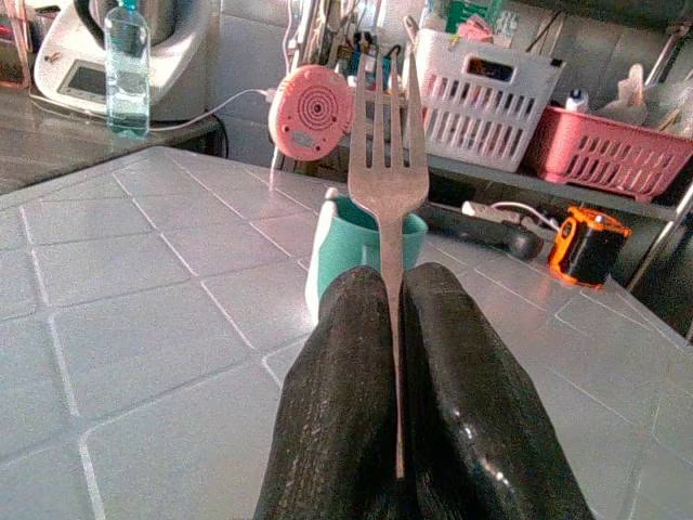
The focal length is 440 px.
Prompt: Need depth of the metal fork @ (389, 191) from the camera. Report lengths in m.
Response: 0.127 m

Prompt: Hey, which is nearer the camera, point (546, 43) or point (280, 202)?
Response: Point (280, 202)

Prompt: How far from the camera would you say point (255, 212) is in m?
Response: 0.562 m

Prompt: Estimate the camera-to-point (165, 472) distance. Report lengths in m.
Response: 0.202 m

